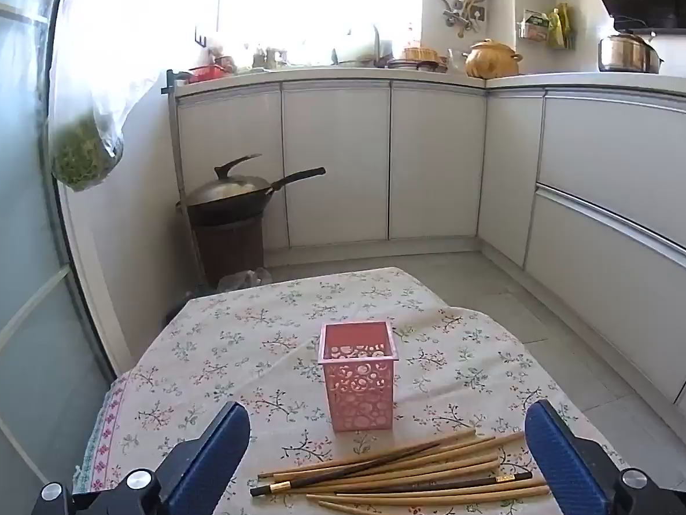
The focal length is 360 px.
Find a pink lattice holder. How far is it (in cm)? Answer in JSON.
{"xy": [361, 396], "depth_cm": 35.8}
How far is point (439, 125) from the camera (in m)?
1.255
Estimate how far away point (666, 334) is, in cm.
63.2
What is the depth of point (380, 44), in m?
1.374
